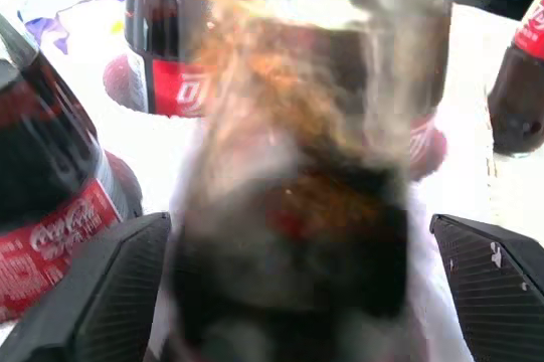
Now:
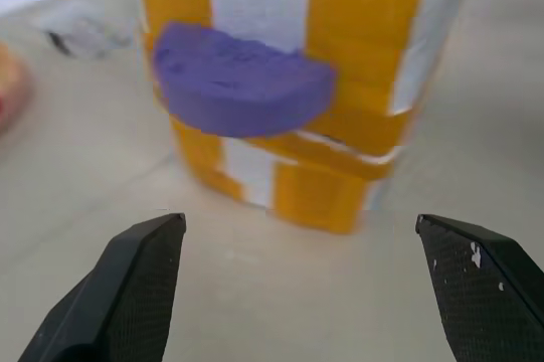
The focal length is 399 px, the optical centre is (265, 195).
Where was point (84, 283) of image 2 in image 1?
on the gripper
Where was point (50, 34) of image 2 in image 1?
out of view
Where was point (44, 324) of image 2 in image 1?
on the gripper
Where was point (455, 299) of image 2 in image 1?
on the gripper
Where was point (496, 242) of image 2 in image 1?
on the gripper
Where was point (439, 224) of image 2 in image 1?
on the gripper
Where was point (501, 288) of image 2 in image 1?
on the gripper
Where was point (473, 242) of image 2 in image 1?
on the gripper
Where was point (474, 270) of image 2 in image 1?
on the gripper
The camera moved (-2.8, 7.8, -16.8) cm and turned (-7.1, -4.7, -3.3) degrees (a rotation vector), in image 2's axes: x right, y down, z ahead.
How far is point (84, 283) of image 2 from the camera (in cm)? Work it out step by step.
Match in image 1: it moves with the camera, so can't triangulate
Depth ≈ 6.6 cm
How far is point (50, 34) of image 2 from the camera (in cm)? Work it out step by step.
Match in image 1: out of view, so can't triangulate
Depth ≈ 47.6 cm
